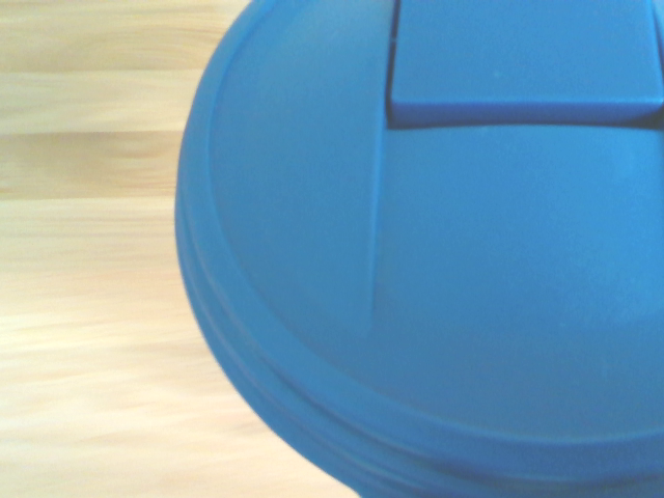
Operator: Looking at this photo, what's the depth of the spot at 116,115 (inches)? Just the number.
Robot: 17.2
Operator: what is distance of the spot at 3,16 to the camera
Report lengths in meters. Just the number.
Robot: 0.461
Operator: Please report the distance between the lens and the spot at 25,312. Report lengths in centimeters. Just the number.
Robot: 37.8
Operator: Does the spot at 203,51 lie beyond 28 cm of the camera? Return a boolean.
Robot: True
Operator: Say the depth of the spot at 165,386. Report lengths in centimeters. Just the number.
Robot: 36.2
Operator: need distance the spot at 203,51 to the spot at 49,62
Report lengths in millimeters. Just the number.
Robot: 108
